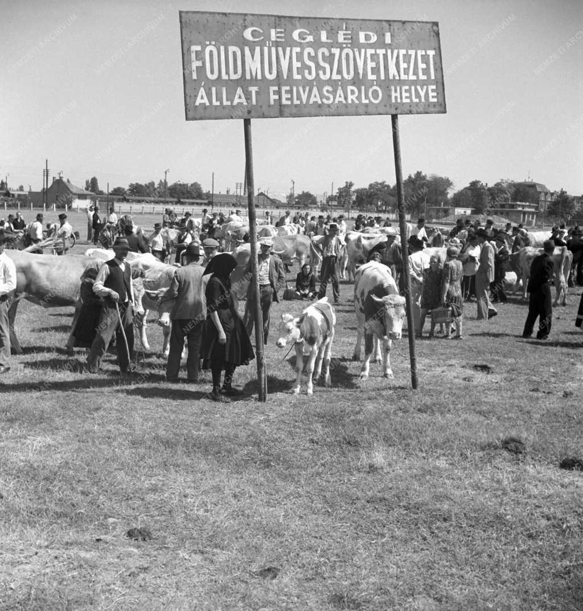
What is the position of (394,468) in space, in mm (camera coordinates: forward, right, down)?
(7121, 1025, 1630)

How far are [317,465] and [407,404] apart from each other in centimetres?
253

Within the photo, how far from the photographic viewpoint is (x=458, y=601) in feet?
15.6

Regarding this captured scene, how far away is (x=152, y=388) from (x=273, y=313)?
24.6 feet

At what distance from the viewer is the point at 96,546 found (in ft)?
17.6

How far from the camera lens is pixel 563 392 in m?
10.3

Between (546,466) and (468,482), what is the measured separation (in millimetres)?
1058

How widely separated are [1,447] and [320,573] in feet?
12.6

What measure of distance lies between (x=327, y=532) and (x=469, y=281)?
48.6ft

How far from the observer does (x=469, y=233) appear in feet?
69.0

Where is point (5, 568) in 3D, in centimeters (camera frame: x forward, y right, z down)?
(500, -200, 184)

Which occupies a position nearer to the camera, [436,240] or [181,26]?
[181,26]

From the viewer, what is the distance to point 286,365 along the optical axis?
37.6ft

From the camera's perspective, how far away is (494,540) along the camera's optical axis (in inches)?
223

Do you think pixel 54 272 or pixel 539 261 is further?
pixel 539 261

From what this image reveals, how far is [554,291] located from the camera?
888 inches

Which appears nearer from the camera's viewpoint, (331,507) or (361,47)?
(331,507)

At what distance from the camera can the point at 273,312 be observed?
1722 cm

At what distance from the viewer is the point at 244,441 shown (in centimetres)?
771

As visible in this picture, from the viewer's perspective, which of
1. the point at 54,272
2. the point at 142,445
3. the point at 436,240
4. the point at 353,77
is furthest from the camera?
the point at 436,240

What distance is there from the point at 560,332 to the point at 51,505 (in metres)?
12.3

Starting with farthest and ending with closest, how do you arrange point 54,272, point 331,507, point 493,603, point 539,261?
1. point 539,261
2. point 54,272
3. point 331,507
4. point 493,603

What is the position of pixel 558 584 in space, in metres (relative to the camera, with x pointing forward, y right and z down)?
(5.02, 1.88, 1.96)
